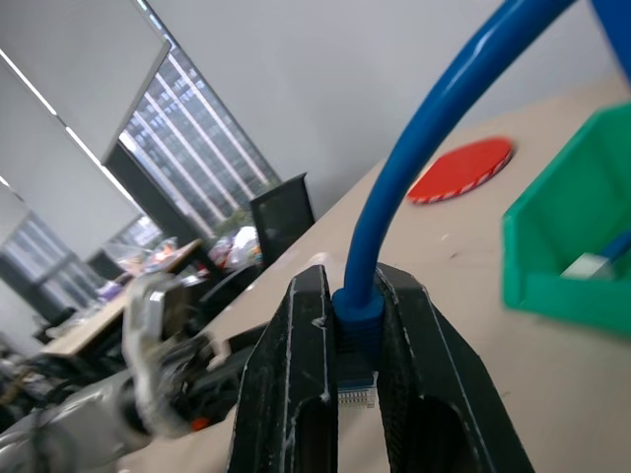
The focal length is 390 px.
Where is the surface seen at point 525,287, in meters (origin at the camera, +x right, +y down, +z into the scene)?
(0.139, 0.033, 0.252)

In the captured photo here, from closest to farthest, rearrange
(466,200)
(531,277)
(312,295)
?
(312,295) < (531,277) < (466,200)

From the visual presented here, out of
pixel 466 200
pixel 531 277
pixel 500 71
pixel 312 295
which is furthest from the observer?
pixel 466 200

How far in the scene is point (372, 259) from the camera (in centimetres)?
7.1

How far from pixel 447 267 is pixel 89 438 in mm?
338

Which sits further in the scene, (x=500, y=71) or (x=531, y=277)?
(x=531, y=277)

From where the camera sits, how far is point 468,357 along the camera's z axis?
0.209 ft

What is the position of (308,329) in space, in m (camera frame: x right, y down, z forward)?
(0.000, 0.016, 0.067)

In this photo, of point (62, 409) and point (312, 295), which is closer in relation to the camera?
point (312, 295)

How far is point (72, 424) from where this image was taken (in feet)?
0.948

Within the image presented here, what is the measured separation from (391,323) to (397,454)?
0.022 metres

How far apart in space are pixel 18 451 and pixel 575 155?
0.453 meters

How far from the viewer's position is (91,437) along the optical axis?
11.39 inches

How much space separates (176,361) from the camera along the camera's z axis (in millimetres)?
279

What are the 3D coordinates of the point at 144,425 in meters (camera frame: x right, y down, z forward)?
(-0.123, 0.140, 0.286)

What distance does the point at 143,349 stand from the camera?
267mm

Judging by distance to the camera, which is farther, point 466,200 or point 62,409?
point 466,200

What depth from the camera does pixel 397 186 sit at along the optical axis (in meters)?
0.062

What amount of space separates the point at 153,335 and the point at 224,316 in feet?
1.420

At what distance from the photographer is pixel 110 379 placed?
1.010ft

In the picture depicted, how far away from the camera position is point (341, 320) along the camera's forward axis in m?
0.077

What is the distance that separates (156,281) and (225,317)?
0.431m

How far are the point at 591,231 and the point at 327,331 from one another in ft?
0.889
